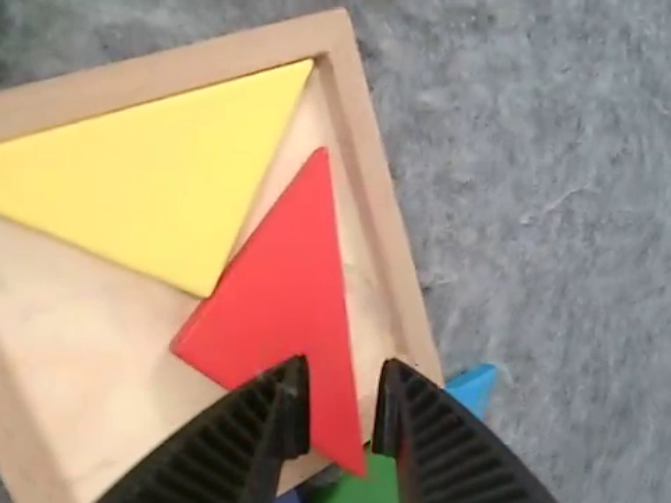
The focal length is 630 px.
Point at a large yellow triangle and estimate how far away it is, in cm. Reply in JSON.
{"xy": [140, 172], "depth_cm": 15.5}
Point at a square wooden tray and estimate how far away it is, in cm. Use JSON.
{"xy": [376, 193], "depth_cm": 19.4}
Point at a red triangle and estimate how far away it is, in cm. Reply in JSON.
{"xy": [271, 320], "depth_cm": 18.0}
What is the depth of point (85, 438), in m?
0.160
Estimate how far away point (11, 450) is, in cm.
15.0
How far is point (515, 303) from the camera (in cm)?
25.1
